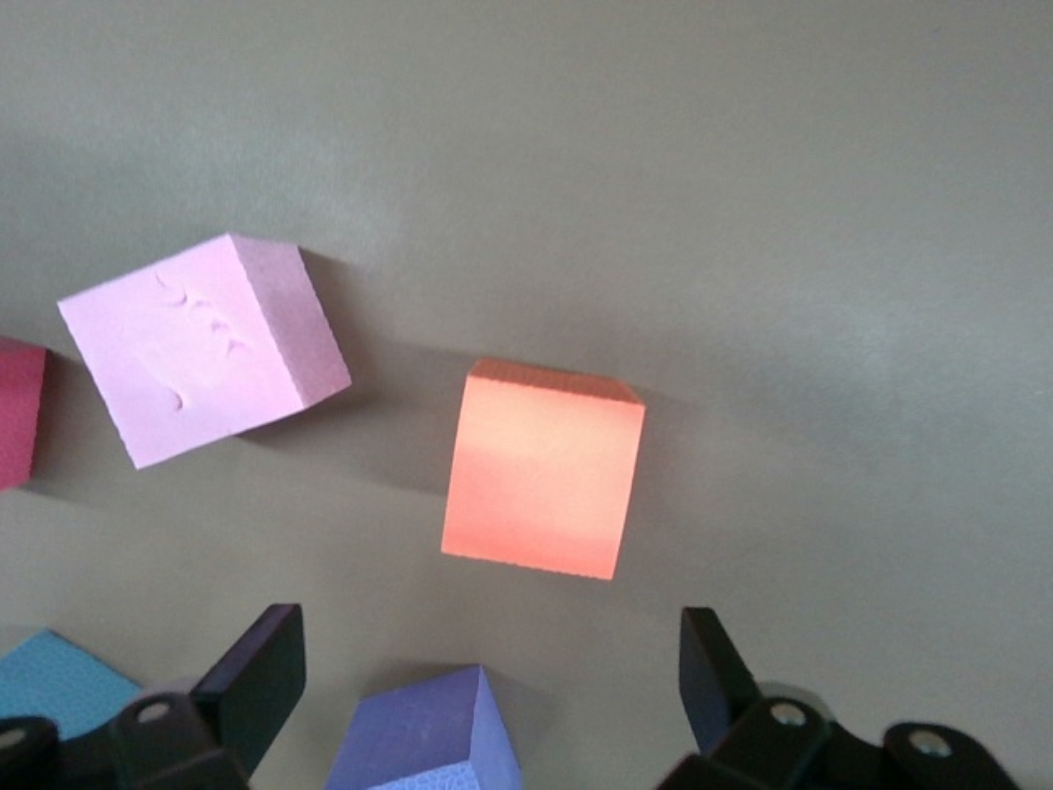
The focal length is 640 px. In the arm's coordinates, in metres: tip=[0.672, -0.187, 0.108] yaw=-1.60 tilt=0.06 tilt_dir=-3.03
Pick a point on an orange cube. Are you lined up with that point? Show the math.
Orange cube: pixel (547, 436)
Spot straight below the gripper: (500, 561)
Offset right in the picture ≈ 0.017 m
Offset up in the picture ≈ 0.044 m
Picture right, in the arm's axes = (cos(yaw), sin(yaw)) = (cos(-1.60), sin(-1.60)) = (-0.029, -1.000)
Picture up, in the arm's axes = (-sin(yaw), cos(yaw)) = (1.000, -0.029)
Move = offset right × picture right + offset up × picture up = 0.017 × (-0.029, -1.000) + 0.044 × (1.000, -0.029) = (0.044, -0.018) m
Goal = tip + move = (0.672, -0.187) + (0.044, -0.018) = (0.716, -0.205) m
Distance to move = √(0.044² + (-0.018)²) = 0.048 m
Lined up (within 0.02 m)? 0.048 ≥ 0.02, so no
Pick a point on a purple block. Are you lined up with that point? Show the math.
Purple block: pixel (433, 733)
Spot straight below the gripper: (500, 561)
Offset right in the picture ≈ -0.030 m
Offset up in the picture ≈ -0.082 m
Picture right, in the arm's axes = (cos(yaw), sin(yaw)) = (cos(-1.60), sin(-1.60)) = (-0.029, -1.000)
Picture up, in the arm's axes = (-sin(yaw), cos(yaw)) = (1.000, -0.029)
Move = offset right × picture right + offset up × picture up = -0.030 × (-0.029, -1.000) + (-0.082) × (1.000, -0.029) = (-0.081, 0.032) m
Goal = tip + move = (0.672, -0.187) + (-0.081, 0.032) = (0.591, -0.155) m
Distance to move = √((-0.081)² + 0.032²) = 0.087 m
Lined up (within 0.02 m)? 0.087 ≥ 0.02, so no
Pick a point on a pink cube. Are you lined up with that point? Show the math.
Pink cube: pixel (206, 344)
Spot straight below the gripper: (500, 561)
Offset right in the picture ≈ -0.093 m
Offset up in the picture ≈ 0.075 m
Picture right, in the arm's axes = (cos(yaw), sin(yaw)) = (cos(-1.60), sin(-1.60)) = (-0.029, -1.000)
Picture up, in the arm's axes = (-sin(yaw), cos(yaw)) = (1.000, -0.029)
Move = offset right × picture right + offset up × picture up = -0.093 × (-0.029, -1.000) + 0.075 × (1.000, -0.029) = (0.078, 0.091) m
Goal = tip + move = (0.672, -0.187) + (0.078, 0.091) = (0.750, -0.096) m
Distance to move = √(0.078² + 0.091²) = 0.120 m
Lined up (within 0.02 m)? 0.120 ≥ 0.02, so no
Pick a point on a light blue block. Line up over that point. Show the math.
Light blue block: pixel (56, 682)
Spot straight below the gripper: (500, 561)
Offset right in the picture ≈ -0.193 m
Offset up in the picture ≈ -0.070 m
Picture right, in the arm's axes = (cos(yaw), sin(yaw)) = (cos(-1.60), sin(-1.60)) = (-0.029, -1.000)
Picture up, in the arm's axes = (-sin(yaw), cos(yaw)) = (1.000, -0.029)
Move = offset right × picture right + offset up × picture up = -0.193 × (-0.029, -1.000) + (-0.070) × (1.000, -0.029) = (-0.064, 0.195) m
Goal = tip + move = (0.672, -0.187) + (-0.064, 0.195) = (0.608, 0.008) m
Distance to move = √((-0.064)² + 0.195²) = 0.205 m
Lined up before the move (within 0.02 m)? 0.205 ≥ 0.02, so no
